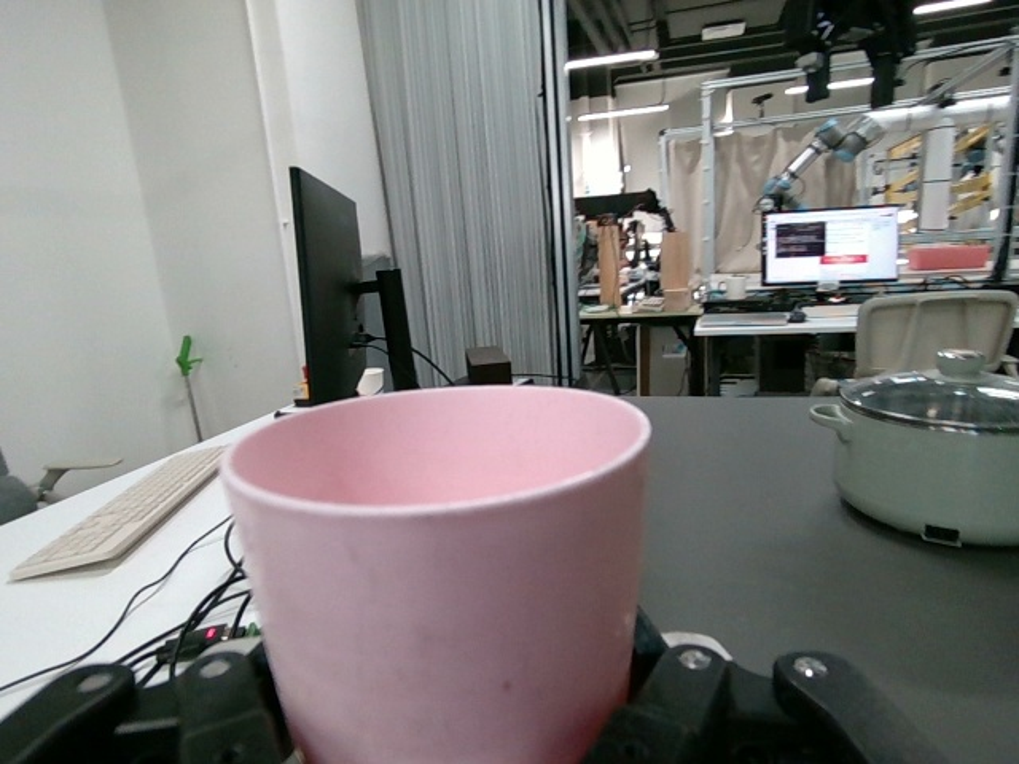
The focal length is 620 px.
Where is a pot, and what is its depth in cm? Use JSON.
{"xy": [929, 438], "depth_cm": 63.6}
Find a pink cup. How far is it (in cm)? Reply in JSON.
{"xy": [440, 540], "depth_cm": 7.7}
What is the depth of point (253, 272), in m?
2.310
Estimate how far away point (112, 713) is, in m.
0.103
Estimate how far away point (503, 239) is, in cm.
253.8
